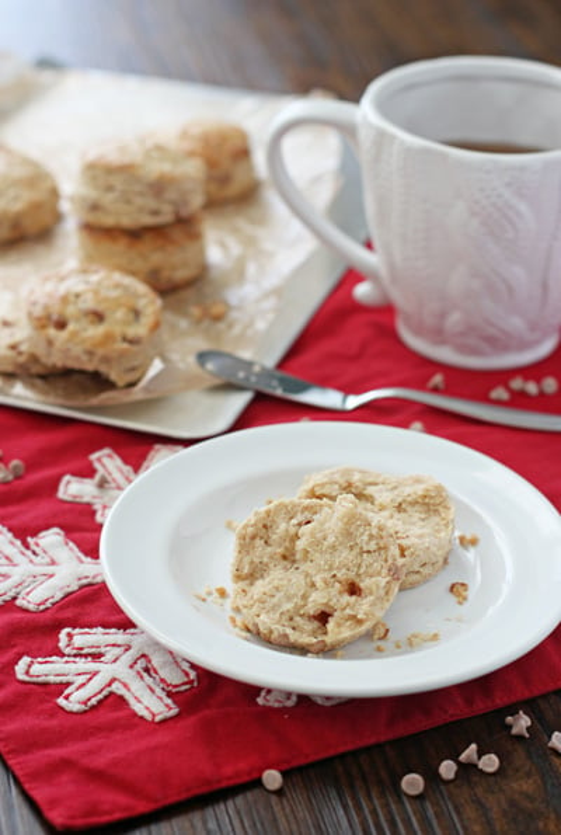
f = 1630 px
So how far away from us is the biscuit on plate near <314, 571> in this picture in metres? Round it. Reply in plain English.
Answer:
From the lens, the biscuit on plate near <314, 571> is about 0.56 m away.
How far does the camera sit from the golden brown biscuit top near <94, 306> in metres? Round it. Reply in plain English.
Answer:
The camera depth at the golden brown biscuit top near <94, 306> is 0.70 m.
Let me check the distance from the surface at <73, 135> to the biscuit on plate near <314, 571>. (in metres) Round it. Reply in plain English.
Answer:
The distance of the surface at <73, 135> from the biscuit on plate near <314, 571> is about 0.47 m.
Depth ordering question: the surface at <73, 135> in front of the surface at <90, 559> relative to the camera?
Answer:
No.
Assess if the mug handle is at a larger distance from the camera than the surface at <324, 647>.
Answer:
Yes.
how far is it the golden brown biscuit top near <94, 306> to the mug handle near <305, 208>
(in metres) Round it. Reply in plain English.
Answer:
The distance from the golden brown biscuit top near <94, 306> to the mug handle near <305, 208> is 0.11 m.
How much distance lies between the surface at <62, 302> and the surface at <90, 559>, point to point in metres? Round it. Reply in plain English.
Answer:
A straight line from the surface at <62, 302> to the surface at <90, 559> would be 0.14 m long.
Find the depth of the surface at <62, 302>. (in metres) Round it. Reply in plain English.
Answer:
From the viewpoint of this photo, the surface at <62, 302> is 0.70 m away.
